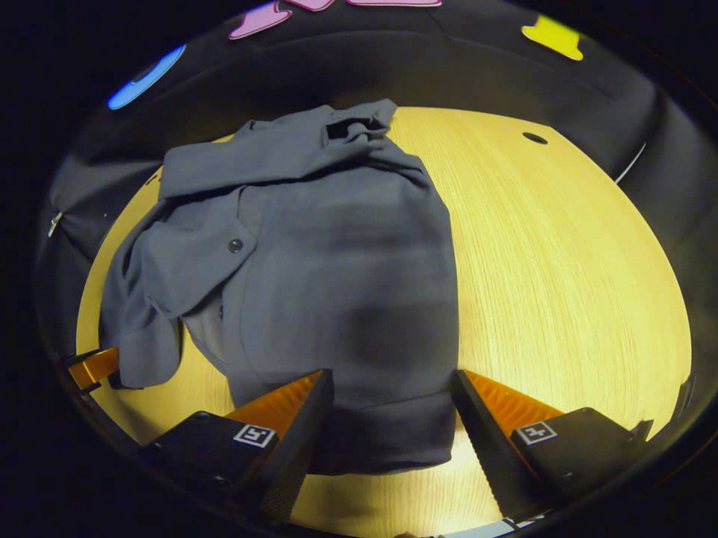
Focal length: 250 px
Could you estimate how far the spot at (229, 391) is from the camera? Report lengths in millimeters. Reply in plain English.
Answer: The spot at (229, 391) lies at roughly 148mm from the camera.
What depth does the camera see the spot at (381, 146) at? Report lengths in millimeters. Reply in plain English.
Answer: From where the picture was taken, the spot at (381, 146) is about 240mm away.
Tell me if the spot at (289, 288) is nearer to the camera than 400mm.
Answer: yes
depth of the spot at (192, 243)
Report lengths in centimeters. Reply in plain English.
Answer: The spot at (192, 243) has a depth from the camera of 19.1cm.
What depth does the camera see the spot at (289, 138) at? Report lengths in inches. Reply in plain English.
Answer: The spot at (289, 138) sits 11.3in from the camera.
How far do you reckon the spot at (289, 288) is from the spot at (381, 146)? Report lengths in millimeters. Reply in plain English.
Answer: Between the spot at (289, 288) and the spot at (381, 146), the distance is 199mm.
